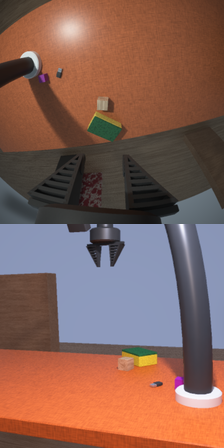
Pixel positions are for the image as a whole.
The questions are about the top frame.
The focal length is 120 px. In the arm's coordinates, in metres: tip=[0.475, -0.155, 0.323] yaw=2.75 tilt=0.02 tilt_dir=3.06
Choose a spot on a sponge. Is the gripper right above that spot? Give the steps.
Sponge: pixel (104, 127)
Going straight down, the gripper lands at: (109, 82)
Offset right in the image ≈ -0.017 m
Offset up in the image ≈ -0.134 m
Image right, in the arm's axes = (cos(yaw), sin(yaw)) = (cos(2.75), sin(2.75)) = (-0.924, 0.382)
Image up, in the arm's axes = (-sin(yaw), cos(yaw)) = (-0.382, -0.924)
Move = offset right * image right + offset up * image up = -0.017 * (-0.924, 0.382) + (-0.134) * (-0.382, -0.924) = (0.067, 0.117) m
Goal = tip + move = (0.475, -0.155) + (0.067, 0.117) = (0.542, -0.038) m
Length of the move = sqrt(0.067^2 + 0.117^2) = 0.135 m
Lined up (within 0.02 m)? 0.135 >= 0.02, so no
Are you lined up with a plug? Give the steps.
Plug: pixel (59, 73)
Going straight down, the gripper lands at: (109, 82)
Offset right in the image ≈ -0.154 m
Offset up in the image ≈ 0.036 m
Image right, in the arm's axes = (cos(yaw), sin(yaw)) = (cos(2.75), sin(2.75)) = (-0.924, 0.382)
Image up, in the arm's axes = (-sin(yaw), cos(yaw)) = (-0.382, -0.924)
Move = offset right * image right + offset up * image up = -0.154 * (-0.924, 0.382) + 0.036 * (-0.382, -0.924) = (0.129, -0.092) m
Goal = tip + move = (0.475, -0.155) + (0.129, -0.092) = (0.604, -0.247) m
Length of the move = sqrt(0.129^2 + (-0.092)^2) = 0.158 m
Lined up (within 0.02 m)? 0.158 >= 0.02, so no
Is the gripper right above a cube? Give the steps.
Cube: pixel (103, 103)
Going straight down, the gripper lands at: (109, 82)
Offset right in the image ≈ -0.020 m
Offset up in the image ≈ -0.055 m
Image right, in the arm's axes = (cos(yaw), sin(yaw)) = (cos(2.75), sin(2.75)) = (-0.924, 0.382)
Image up, in the arm's axes = (-sin(yaw), cos(yaw)) = (-0.382, -0.924)
Move = offset right * image right + offset up * image up = -0.020 * (-0.924, 0.382) + (-0.055) * (-0.382, -0.924) = (0.039, 0.043) m
Goal = tip + move = (0.475, -0.155) + (0.039, 0.043) = (0.514, -0.112) m
Length of the move = sqrt(0.039^2 + 0.043^2) = 0.058 m
Lined up (within 0.02 m)? 0.058 >= 0.02, so no
